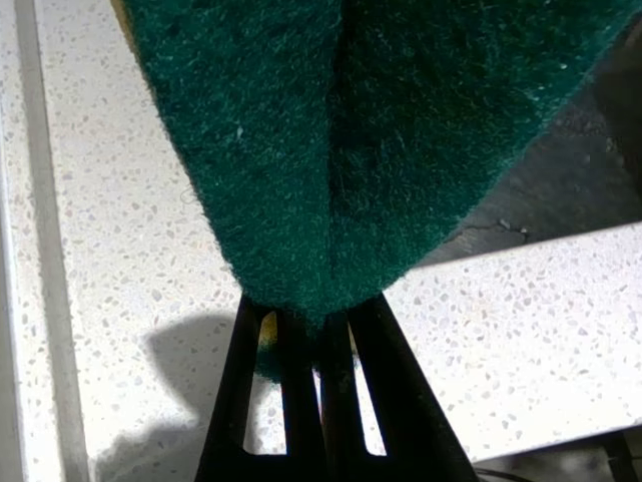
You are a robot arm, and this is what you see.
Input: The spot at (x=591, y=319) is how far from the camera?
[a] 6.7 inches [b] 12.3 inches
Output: [b] 12.3 inches
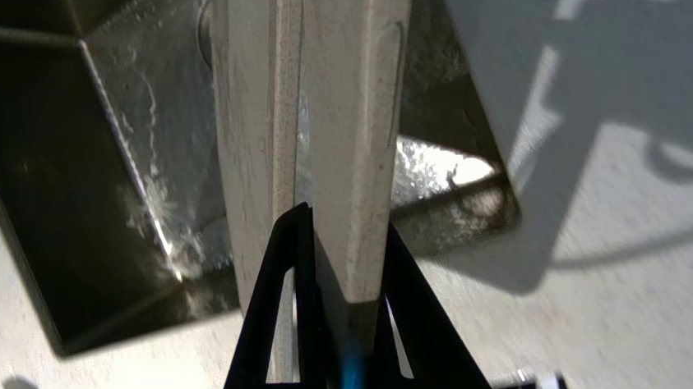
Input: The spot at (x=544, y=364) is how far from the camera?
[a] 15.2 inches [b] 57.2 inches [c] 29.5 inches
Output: [a] 15.2 inches
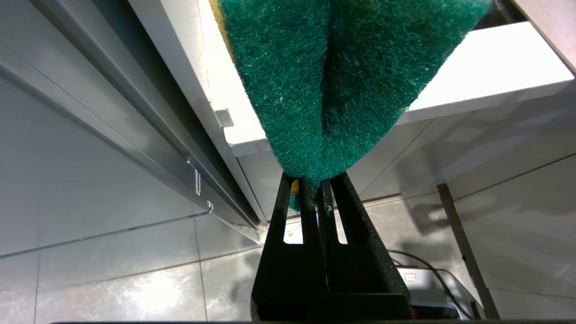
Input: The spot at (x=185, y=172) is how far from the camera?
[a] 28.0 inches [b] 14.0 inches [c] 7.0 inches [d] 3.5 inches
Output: [b] 14.0 inches
